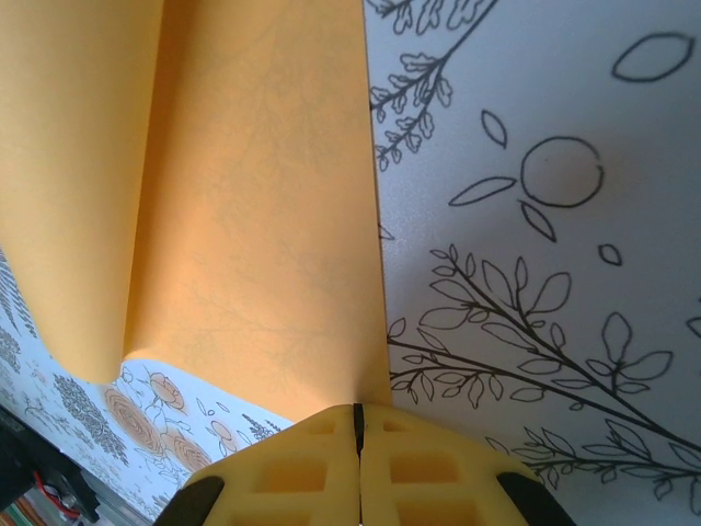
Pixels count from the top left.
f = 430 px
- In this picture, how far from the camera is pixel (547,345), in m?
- 0.062 m.
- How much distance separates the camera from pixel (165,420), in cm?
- 16.5 cm.
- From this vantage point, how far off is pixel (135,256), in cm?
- 11.3 cm.
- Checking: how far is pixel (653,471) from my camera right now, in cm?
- 6.3 cm.
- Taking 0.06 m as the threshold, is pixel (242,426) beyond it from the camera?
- Yes.
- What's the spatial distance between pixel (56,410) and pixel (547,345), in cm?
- 30.5 cm.
